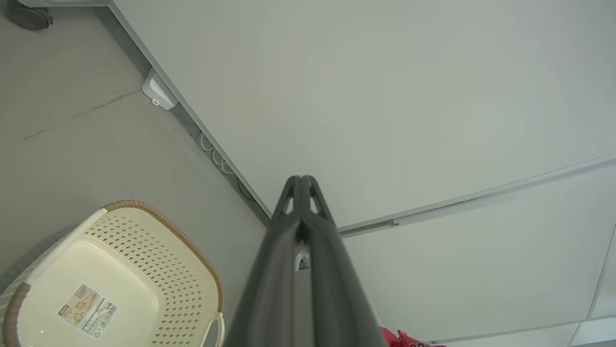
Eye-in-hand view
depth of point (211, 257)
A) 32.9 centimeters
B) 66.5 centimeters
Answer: B
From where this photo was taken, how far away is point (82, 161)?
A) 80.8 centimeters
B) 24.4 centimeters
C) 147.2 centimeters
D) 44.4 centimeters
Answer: D
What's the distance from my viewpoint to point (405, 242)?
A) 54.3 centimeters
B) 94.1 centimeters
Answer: B
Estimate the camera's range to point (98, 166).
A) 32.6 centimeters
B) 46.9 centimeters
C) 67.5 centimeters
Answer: B
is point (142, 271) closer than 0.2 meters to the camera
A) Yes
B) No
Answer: B
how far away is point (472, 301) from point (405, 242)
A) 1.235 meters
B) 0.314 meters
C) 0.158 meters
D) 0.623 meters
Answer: D
